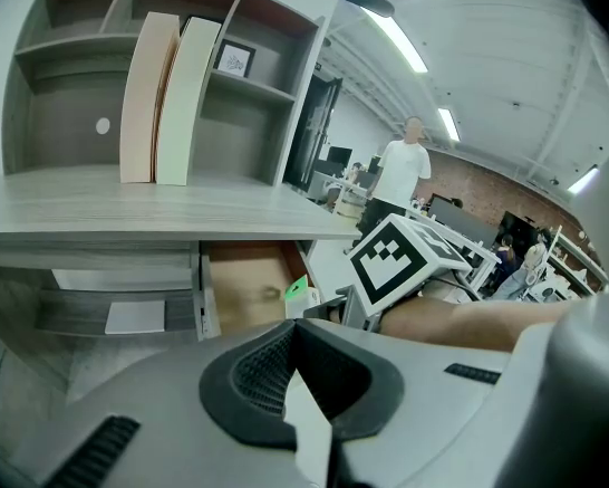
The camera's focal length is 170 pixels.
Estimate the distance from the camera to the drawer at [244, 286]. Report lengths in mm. 307
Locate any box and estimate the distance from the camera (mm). [298, 290], 282 mm
